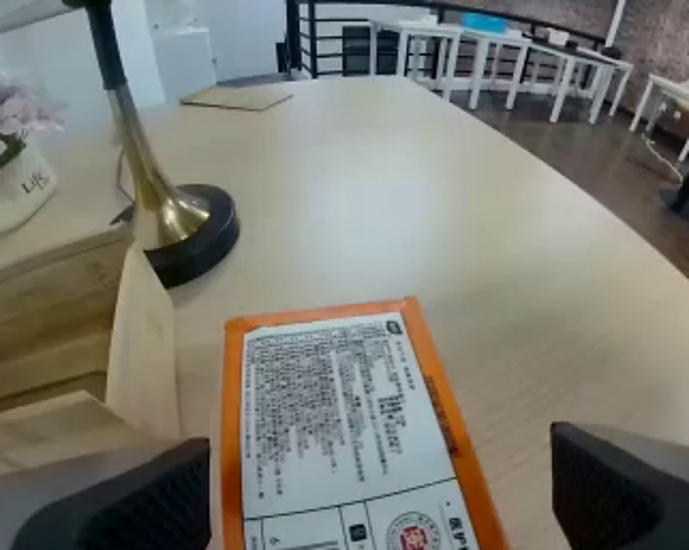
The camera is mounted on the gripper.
<question>How much farther than the spot at pixel [660, 461] is the spot at pixel [553, 523] from the camera?
Options: 4.9 centimeters | 7.0 centimeters | 3.3 centimeters</question>
<answer>7.0 centimeters</answer>
<question>Estimate the distance from the camera to the spot at pixel [463, 157].
Options: 41.0 centimeters | 15.8 centimeters | 25.4 centimeters</question>
<answer>41.0 centimeters</answer>
<question>Camera-to-spot at pixel [604, 39] range?
Options: 179.7 centimeters | 310.8 centimeters</question>
<answer>310.8 centimeters</answer>
<question>Camera distance of the spot at pixel [604, 28]?
Options: 194.3 centimeters | 304.2 centimeters</question>
<answer>304.2 centimeters</answer>
<question>Estimate, in the real 3D scene, the distance from the spot at pixel [604, 28] to the spot at pixel [604, 39].
Options: 4.4 centimeters | 16.1 centimeters | 8.5 centimeters | 2.3 centimeters</question>
<answer>16.1 centimeters</answer>
<question>Are the camera and the spot at pixel [178, 358] more than 8 centimeters apart?
Options: No | Yes</question>
<answer>Yes</answer>
<question>How far does the spot at pixel [429, 287] lie from the point of view of this shot?
Options: 42.5 centimeters | 24.3 centimeters | 13.9 centimeters</question>
<answer>24.3 centimeters</answer>
<question>what is distance between the spot at pixel [429, 287] and the spot at pixel [178, 358]
Options: 10.4 centimeters | 60.2 centimeters | 18.6 centimeters | 33.5 centimeters</question>
<answer>18.6 centimeters</answer>
